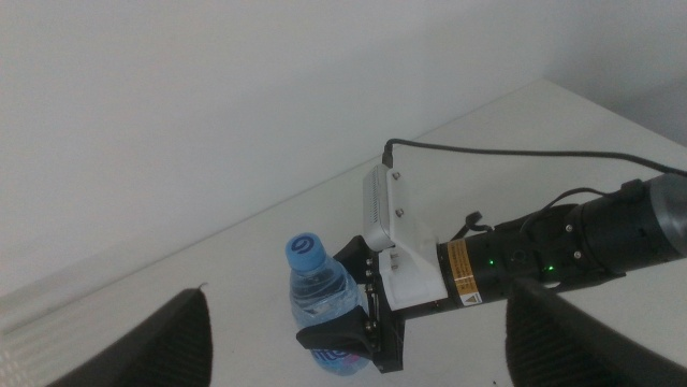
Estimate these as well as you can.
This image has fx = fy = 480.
my fingertips and the bottle near (320, 289), less than 70 centimetres apart? Answer in JSON. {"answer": true}
